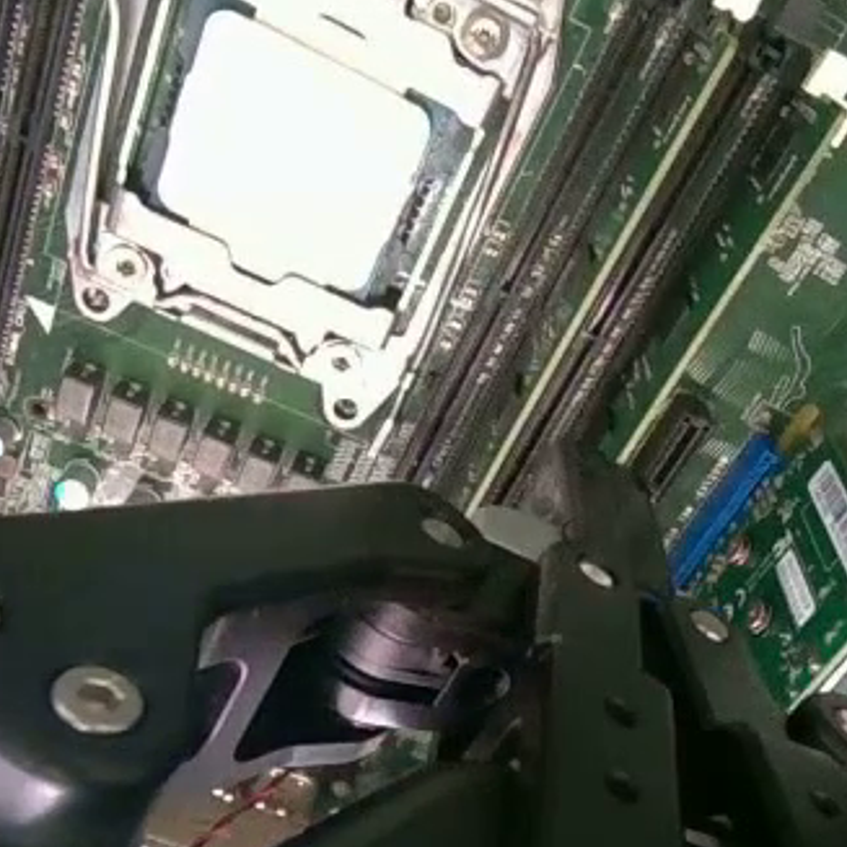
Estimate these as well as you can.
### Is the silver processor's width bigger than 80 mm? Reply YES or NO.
NO.

